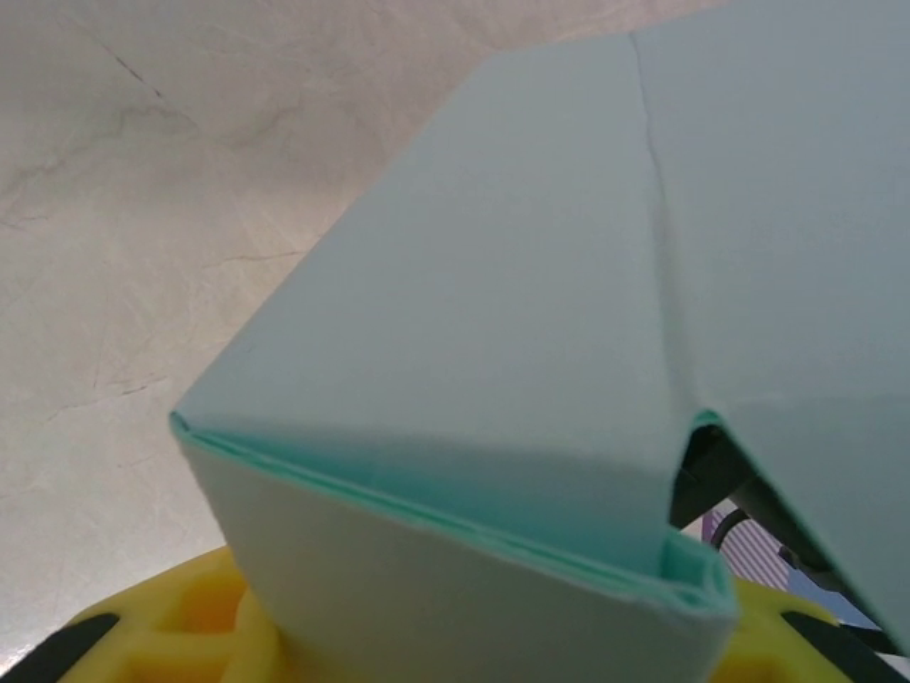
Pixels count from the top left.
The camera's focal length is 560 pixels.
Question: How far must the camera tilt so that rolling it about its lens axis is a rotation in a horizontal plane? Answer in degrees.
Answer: Roughly 46 deg

